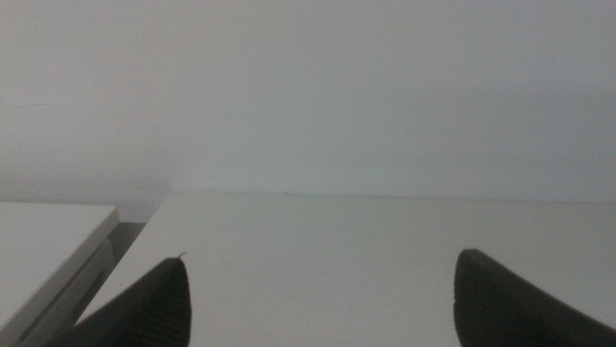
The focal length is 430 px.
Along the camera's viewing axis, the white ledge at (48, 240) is 0.518 metres out.
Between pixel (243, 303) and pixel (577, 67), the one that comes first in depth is pixel (243, 303).
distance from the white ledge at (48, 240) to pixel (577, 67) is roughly 0.700 metres
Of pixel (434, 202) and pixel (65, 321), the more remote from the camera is pixel (434, 202).
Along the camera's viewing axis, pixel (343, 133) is 0.621 metres out.
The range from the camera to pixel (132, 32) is 0.574 metres.
